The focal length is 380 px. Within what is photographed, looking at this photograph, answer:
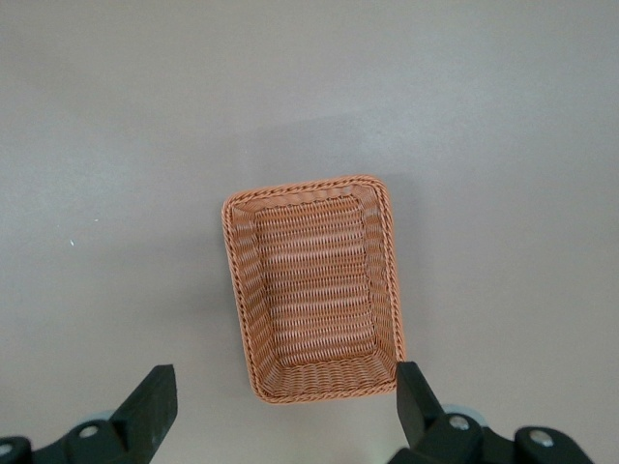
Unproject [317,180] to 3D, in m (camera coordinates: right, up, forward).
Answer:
(0.009, 0.083, 0.583)

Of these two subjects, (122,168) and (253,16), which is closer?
(253,16)

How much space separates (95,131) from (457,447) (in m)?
0.675

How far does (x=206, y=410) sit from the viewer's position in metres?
0.669

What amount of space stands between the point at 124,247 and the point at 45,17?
37.6 cm

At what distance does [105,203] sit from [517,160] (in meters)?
0.664

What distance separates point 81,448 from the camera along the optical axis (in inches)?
3.76

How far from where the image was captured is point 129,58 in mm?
579

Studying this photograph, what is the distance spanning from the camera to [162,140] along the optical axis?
1.959 feet

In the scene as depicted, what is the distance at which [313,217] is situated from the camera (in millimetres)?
601

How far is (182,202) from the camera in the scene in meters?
0.612

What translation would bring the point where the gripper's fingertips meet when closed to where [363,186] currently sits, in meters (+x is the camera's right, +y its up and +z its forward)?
(0.085, 0.128, 0.379)

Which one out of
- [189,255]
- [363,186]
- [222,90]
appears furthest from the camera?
[189,255]

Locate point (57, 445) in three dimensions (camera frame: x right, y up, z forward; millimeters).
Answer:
(-70, -59, 103)

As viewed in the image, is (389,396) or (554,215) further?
(389,396)

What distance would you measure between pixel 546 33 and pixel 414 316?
468mm

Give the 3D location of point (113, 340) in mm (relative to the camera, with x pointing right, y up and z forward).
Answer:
(-351, -190, 658)

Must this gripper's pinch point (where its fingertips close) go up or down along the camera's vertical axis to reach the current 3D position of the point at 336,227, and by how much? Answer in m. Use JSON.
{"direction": "up", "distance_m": 0.069}

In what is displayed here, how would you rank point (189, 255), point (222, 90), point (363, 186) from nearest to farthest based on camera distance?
point (363, 186)
point (222, 90)
point (189, 255)

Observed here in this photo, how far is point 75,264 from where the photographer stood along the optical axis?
0.640 metres

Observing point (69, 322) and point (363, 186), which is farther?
point (69, 322)

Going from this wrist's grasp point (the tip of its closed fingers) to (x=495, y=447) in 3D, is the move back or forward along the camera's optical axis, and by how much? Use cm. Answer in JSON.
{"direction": "back", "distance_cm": 6.4}

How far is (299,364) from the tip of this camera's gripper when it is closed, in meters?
0.511

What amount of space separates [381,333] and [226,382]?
0.937ft

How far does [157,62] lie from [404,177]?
425 mm

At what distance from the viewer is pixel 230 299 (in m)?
0.632

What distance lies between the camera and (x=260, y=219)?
0.607 metres
